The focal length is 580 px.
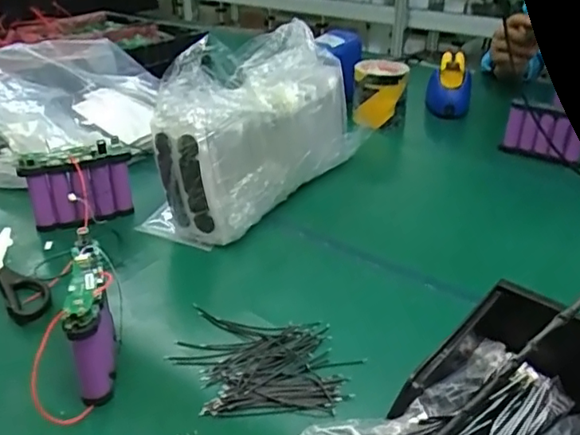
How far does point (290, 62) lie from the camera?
736 mm

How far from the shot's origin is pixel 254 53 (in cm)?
69.9

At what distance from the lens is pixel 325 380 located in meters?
0.473

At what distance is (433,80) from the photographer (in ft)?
3.534

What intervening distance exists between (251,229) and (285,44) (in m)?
0.234

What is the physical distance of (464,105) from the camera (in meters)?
1.044

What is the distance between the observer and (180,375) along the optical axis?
0.474m

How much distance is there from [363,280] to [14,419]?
349mm

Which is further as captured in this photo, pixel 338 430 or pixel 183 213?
pixel 183 213

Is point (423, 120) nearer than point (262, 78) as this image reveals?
No

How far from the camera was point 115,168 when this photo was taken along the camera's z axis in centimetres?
68.9

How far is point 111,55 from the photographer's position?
96.4cm

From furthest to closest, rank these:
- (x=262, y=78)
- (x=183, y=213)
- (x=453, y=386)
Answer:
(x=262, y=78)
(x=183, y=213)
(x=453, y=386)

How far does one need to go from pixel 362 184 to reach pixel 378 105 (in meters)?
0.193

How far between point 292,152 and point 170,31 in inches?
23.67

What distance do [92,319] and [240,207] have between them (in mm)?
258

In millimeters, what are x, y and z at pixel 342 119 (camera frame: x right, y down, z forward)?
(75, -138, 816)

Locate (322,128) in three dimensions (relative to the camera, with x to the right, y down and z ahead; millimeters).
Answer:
(42, -116, 756)

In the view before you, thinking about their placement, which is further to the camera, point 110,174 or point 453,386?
point 110,174

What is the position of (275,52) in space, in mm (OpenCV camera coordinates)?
(-18, -203, 715)

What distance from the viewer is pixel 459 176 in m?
0.871

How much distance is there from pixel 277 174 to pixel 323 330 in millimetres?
238

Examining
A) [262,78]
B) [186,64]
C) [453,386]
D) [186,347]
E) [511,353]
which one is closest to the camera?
[453,386]
